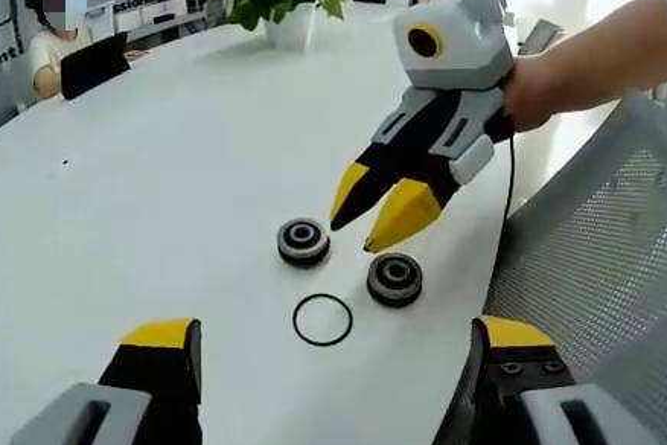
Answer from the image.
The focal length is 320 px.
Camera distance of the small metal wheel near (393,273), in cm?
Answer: 23.6
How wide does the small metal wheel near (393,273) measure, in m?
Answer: 0.042
